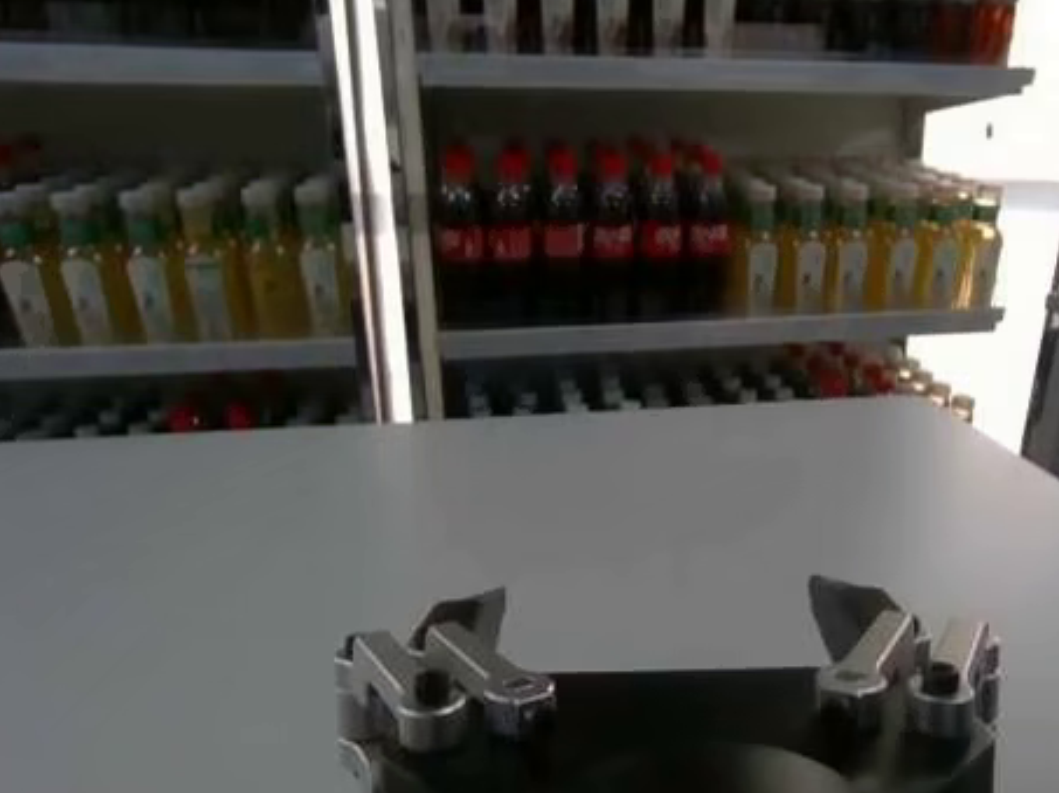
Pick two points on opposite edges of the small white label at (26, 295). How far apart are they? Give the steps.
True size ≈ 11.0 cm
Opposite edges: (13, 260), (45, 345)
Size in the image = √((45 - 13)² + (345 - 260)²) = 91 px
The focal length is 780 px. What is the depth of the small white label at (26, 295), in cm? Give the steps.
Depth = focal length × true size / size in the image = 780 × 11.0 / 91 = 94.3 cm
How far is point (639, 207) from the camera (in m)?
1.109
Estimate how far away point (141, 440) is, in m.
0.545
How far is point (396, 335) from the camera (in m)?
0.975
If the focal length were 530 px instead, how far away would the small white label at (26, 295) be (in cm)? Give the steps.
Depth = focal length × true size / size in the image = 530 × 11.0 / 91 = 64.1 cm
